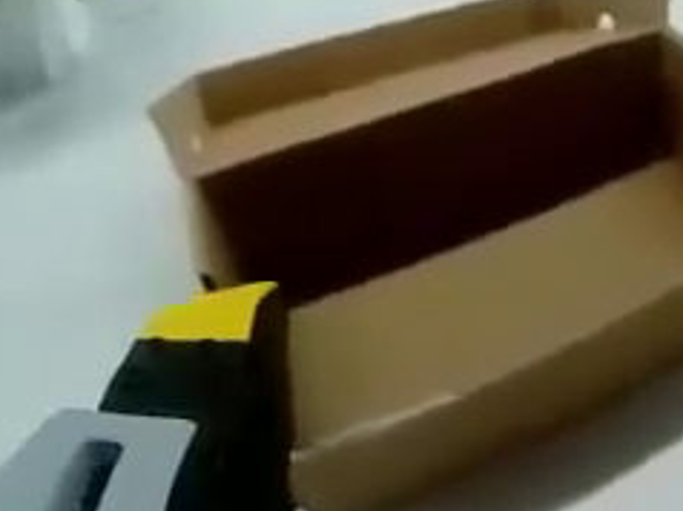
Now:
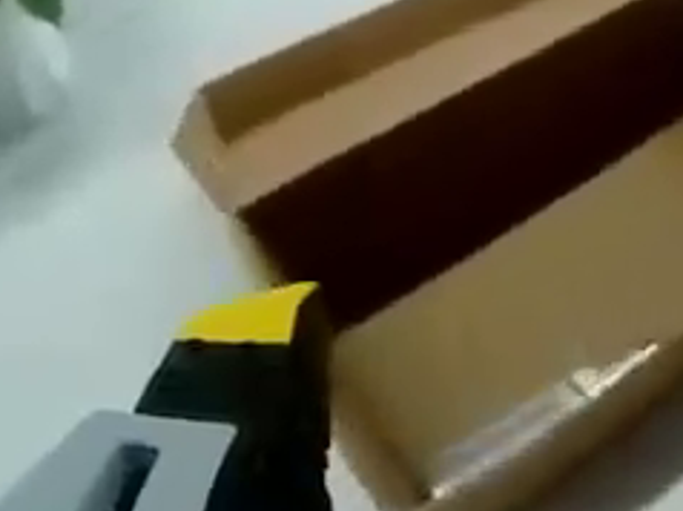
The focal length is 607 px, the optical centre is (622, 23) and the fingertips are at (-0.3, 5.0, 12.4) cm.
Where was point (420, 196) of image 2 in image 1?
[371, 200]
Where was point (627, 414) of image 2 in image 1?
[519, 424]
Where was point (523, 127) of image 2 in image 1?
[476, 152]
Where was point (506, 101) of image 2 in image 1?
[459, 124]
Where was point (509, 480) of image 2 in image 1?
[377, 458]
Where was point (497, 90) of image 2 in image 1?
[457, 114]
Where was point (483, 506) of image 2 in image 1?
[349, 481]
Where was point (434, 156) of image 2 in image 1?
[386, 164]
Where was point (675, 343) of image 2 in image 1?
[565, 353]
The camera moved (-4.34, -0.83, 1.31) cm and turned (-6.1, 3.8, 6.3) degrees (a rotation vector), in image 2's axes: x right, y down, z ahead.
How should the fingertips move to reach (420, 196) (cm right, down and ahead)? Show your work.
In image 1: (371, 200)
Lens distortion: too large to triangulate
Depth ≈ 28.3 cm
Right of the camera ≈ -10.1 cm
Down from the camera ≈ 8.7 cm
Offset = (right, down, depth) - fingertips = (-10.1, 8.7, 28.3) - (-0.3, 5.0, 12.4) = (-9.8, 3.7, 15.9) cm
If I closed now, would that point be between the fingertips? no
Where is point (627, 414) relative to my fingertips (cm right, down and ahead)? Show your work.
In image 1: (519, 424)
Lens distortion: too large to triangulate
Depth ≈ 21.1 cm
Right of the camera ≈ 0.2 cm
Down from the camera ≈ 16.0 cm
Offset = (right, down, depth) - fingertips = (0.2, 16.0, 21.1) - (-0.3, 5.0, 12.4) = (0.5, 11.0, 8.7) cm
If I closed now, would that point be between the fingertips? no
